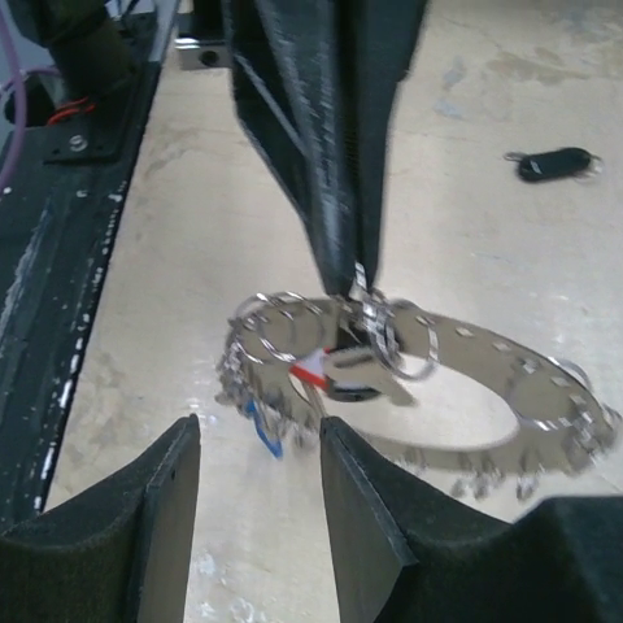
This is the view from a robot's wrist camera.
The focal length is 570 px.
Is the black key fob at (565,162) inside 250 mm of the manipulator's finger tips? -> no
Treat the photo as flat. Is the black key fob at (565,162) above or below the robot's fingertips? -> above
